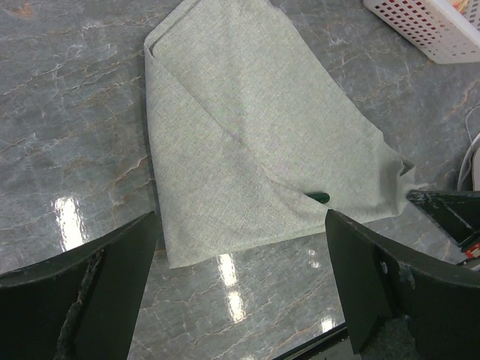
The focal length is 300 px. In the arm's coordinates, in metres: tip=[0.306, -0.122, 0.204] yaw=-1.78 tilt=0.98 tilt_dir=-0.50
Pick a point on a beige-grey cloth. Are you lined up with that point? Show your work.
Beige-grey cloth: at (253, 129)
Where the gripper would land, going straight down: (180, 205)
Gap right in the image ~ 0.093 m
Gap up in the image ~ 0.090 m
Image right, in the arm's axes = (cos(yaw), sin(yaw)) = (cos(-1.78), sin(-1.78)) = (-0.208, -0.978)
Image up, in the arm's axes = (-sin(yaw), cos(yaw)) = (0.978, -0.208)
Move = gap right * image right + gap up * image up = 0.093 * (-0.208, -0.978) + 0.090 * (0.978, -0.208) = (0.069, -0.110) m
Target = tip + move = (0.306, -0.122) + (0.069, -0.110) = (0.375, -0.232) m
Distance to move = sqrt(0.069**2 + (-0.110)**2) = 0.130 m
Lined up (within 0.02 m)? 0.130 >= 0.02, so no
